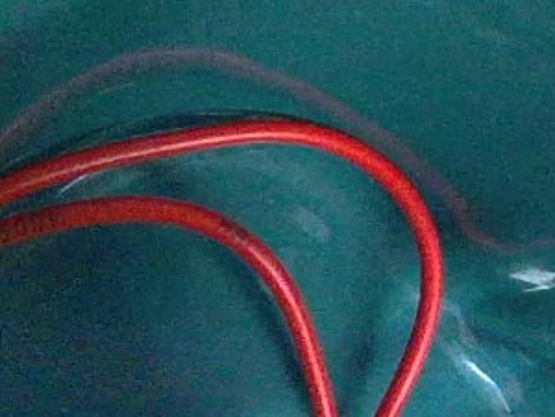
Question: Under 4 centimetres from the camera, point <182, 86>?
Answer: No

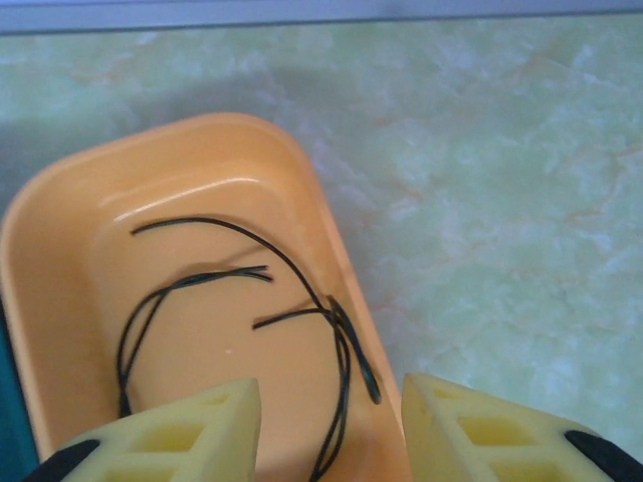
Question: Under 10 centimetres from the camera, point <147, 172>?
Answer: No

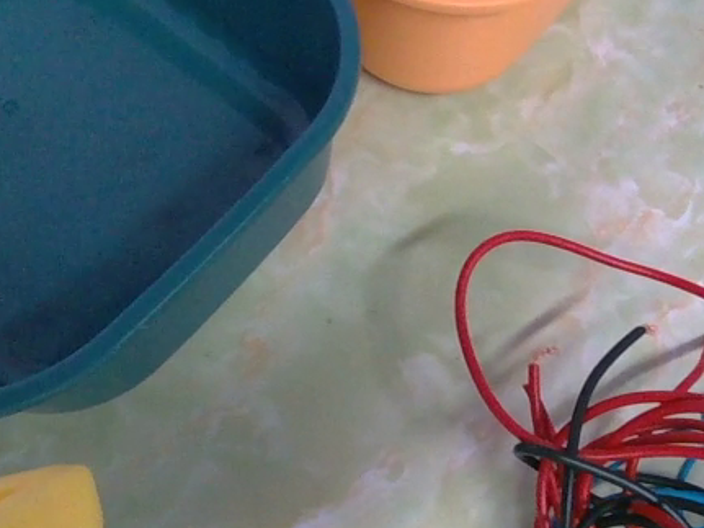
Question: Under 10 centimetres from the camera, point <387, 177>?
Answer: No

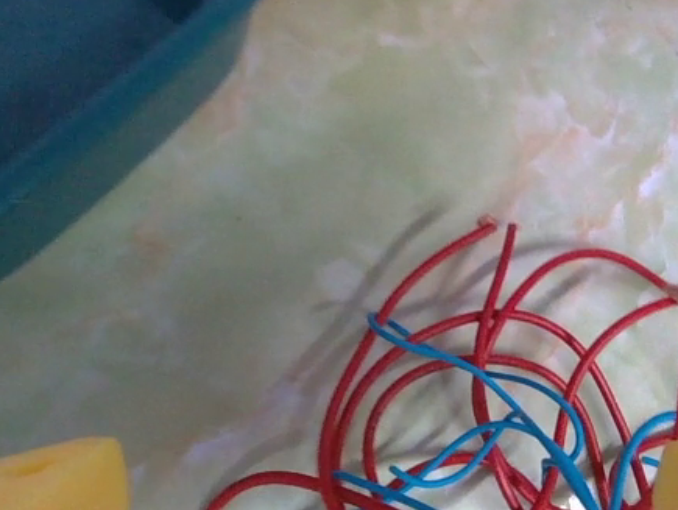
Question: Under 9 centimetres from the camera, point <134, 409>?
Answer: No

